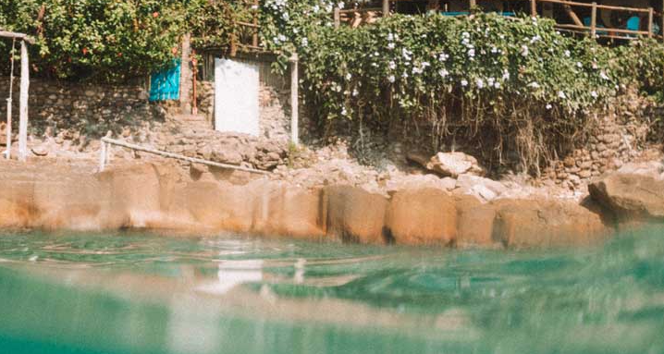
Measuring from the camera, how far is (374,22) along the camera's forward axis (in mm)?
20507

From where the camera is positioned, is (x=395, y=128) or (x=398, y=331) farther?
(x=395, y=128)

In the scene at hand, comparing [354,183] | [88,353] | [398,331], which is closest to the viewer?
[398,331]

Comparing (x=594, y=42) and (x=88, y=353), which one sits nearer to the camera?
(x=88, y=353)

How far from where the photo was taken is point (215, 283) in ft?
34.0

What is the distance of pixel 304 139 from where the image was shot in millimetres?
20447

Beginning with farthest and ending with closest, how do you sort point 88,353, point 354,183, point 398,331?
point 354,183, point 88,353, point 398,331

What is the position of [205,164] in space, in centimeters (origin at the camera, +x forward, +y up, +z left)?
(1814, 26, 238)

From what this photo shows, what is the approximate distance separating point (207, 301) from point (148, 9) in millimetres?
10826

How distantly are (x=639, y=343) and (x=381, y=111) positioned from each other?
11341 millimetres

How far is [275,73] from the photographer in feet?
67.4

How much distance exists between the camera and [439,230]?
1015 cm

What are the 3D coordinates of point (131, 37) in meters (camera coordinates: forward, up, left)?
(19.30, 2.84, 4.04)

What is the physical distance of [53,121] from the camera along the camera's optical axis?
65.3ft

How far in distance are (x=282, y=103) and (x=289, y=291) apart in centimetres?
1089

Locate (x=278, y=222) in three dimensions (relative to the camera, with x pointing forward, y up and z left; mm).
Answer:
(10469, -491, 574)

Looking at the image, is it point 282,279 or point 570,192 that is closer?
point 282,279

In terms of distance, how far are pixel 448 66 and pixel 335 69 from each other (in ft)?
8.13

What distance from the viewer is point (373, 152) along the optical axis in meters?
20.2

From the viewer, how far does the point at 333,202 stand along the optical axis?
10361mm

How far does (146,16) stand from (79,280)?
10291 millimetres

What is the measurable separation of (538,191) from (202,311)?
34.5 feet

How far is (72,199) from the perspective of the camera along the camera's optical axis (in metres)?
10.6
